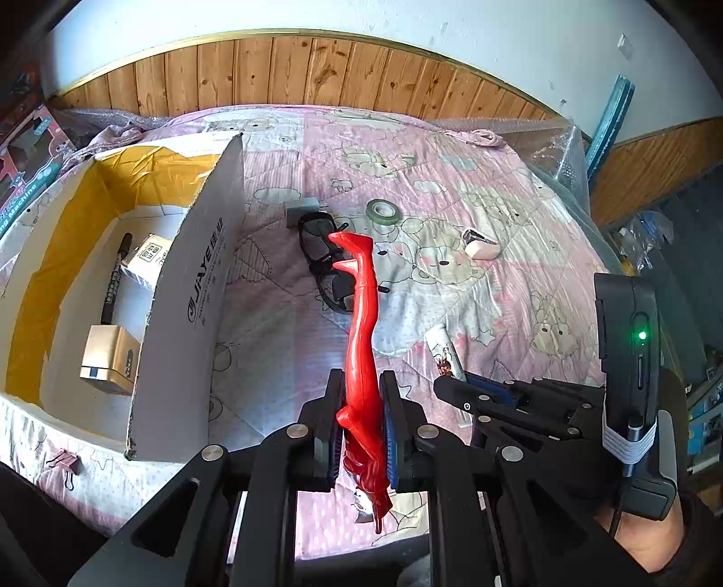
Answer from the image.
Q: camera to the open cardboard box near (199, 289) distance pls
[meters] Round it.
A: 0.19 m
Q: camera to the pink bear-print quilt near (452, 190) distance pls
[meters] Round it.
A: 0.47 m
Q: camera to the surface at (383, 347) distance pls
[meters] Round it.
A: 0.27 m
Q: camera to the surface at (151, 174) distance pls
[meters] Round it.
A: 0.25 m
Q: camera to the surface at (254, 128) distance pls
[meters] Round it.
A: 0.48 m
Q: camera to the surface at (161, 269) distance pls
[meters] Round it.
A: 0.13 m
